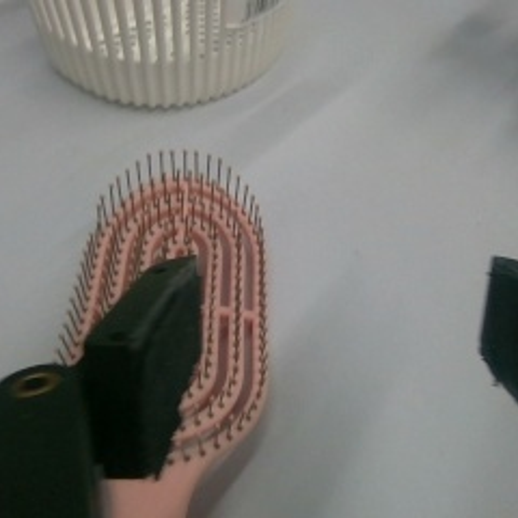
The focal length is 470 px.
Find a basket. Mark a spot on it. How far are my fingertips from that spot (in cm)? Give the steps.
Where the fingertips would meet: pixel (342, 290), depth ≈ 11.4 cm
Basket: pixel (158, 50), depth ≈ 22.4 cm
Forward = object depth - fingertip depth = 22.4 - 11.4 = 11.0 cm
Right of the fingertips ≈ -7.9 cm
Down from the fingertips ≈ -10.8 cm
Straight-line distance = √(forward² + right² + down²) = √(11.0² + (-7.9)² + (-10.8)²) = 17.3 cm
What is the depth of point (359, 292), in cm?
21.5
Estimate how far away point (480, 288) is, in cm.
22.8
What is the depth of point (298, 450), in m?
0.17
